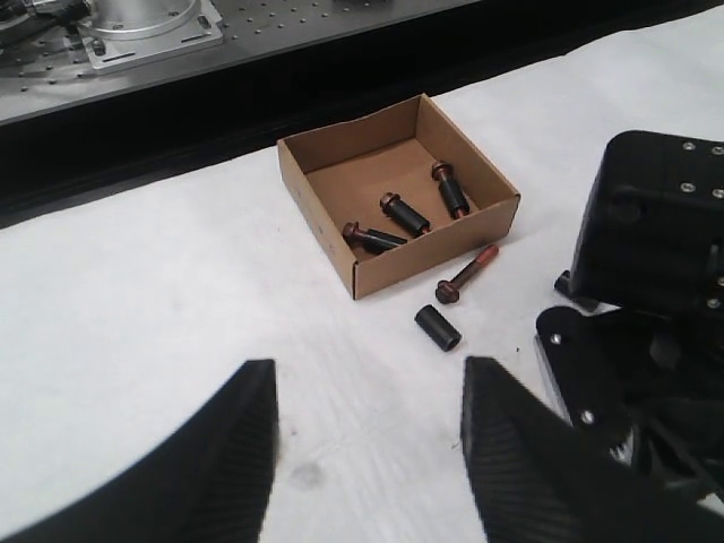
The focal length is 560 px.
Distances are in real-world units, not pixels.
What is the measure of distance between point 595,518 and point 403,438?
32.2 cm

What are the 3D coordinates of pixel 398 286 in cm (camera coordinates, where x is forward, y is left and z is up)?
(44.6, -2.9, -3.2)

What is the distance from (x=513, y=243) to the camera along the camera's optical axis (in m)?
0.47

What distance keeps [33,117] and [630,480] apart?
547 mm

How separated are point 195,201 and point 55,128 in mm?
141

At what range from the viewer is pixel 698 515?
0.06 m

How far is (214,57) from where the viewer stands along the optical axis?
542 millimetres

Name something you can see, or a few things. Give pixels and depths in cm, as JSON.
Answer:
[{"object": "brown cardboard box", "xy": [436, 242], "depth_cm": 43.1}, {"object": "short black cylindrical sleeve", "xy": [438, 326], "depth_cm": 40.7}, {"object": "white table", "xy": [171, 318], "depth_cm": 42.7}, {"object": "bolt", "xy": [466, 275], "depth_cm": 44.1}]

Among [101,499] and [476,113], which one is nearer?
[101,499]

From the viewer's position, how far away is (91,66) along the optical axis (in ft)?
1.73

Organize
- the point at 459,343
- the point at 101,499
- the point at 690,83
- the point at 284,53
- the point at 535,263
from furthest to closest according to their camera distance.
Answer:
the point at 690,83
the point at 284,53
the point at 535,263
the point at 459,343
the point at 101,499

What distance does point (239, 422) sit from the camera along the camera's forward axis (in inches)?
3.50

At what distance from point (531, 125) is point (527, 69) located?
9.8 centimetres

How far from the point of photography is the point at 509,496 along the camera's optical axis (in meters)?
0.09

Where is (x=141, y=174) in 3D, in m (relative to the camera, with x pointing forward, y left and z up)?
(0.547, 0.215, 0.071)

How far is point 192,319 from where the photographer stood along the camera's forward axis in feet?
1.40

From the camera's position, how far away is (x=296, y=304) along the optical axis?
17.11 inches

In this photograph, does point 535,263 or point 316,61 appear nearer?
point 535,263
